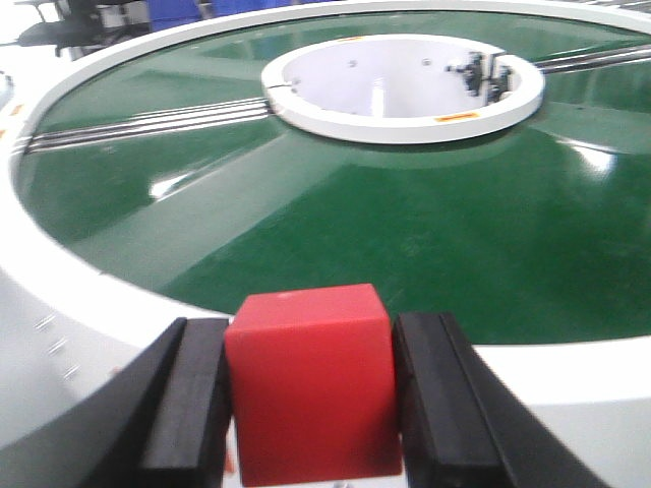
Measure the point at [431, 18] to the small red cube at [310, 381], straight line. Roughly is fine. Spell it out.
One thousand seven hundred eighty-eight millimetres

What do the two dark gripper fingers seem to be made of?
They seem to be made of plastic or rubber.

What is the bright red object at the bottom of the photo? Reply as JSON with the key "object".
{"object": "cube-shaped block"}

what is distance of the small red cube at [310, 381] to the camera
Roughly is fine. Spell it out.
One hundred nine millimetres

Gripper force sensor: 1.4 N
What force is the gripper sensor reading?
The gripper force sensor reads 1.4 N.

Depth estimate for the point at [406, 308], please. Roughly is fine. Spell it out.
Five hundred forty-four millimetres

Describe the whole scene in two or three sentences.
A red block sits between two dark gripper fingers in the foreground. Behind it is a shiny dark green surface with a thick white rim, and a white ring is set into it further back. The area around the edges is pale and blurry.

